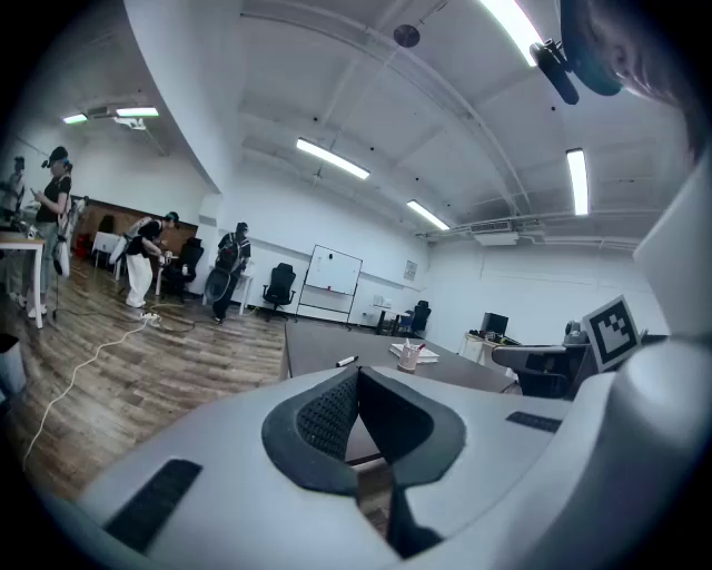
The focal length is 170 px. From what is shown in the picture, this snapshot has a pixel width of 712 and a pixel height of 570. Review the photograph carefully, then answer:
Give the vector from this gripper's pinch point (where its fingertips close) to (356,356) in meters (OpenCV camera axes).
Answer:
(-0.014, 0.257, 0.571)

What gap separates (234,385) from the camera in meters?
1.085

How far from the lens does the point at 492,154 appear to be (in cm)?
169.9

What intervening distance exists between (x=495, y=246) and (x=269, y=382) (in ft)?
16.559

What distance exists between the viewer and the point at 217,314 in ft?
7.067

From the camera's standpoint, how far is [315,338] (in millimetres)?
782

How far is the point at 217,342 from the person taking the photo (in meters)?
1.578

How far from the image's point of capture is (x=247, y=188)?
111.48 inches

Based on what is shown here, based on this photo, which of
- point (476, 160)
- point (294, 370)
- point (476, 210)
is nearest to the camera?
point (294, 370)

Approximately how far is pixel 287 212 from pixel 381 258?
2.538m

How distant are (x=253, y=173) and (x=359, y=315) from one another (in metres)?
4.168

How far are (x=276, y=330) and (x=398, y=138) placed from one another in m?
3.712

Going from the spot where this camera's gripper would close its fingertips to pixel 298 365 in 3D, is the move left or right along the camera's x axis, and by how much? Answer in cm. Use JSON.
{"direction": "left", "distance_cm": 20.2}

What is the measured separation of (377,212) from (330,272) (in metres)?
2.053

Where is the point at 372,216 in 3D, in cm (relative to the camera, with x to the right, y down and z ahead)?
(36.6, -174.3, 415.4)

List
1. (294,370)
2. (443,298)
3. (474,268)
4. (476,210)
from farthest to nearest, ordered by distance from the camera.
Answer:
1. (443,298)
2. (474,268)
3. (476,210)
4. (294,370)

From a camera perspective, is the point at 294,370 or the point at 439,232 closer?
the point at 294,370

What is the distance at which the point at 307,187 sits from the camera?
3378 mm

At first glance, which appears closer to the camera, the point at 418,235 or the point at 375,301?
the point at 375,301

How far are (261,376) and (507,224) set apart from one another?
4.477 m

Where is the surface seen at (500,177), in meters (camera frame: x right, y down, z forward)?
(2.224, -1.669, 1.897)

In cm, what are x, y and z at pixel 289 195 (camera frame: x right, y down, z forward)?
(-146.8, -191.3, 323.9)

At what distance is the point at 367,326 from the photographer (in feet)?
14.617

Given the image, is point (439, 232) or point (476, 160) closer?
point (476, 160)

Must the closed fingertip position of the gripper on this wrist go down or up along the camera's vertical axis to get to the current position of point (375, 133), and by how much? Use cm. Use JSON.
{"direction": "up", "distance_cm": 243.7}

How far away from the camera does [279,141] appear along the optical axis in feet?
7.919

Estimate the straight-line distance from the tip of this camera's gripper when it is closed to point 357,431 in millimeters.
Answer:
327
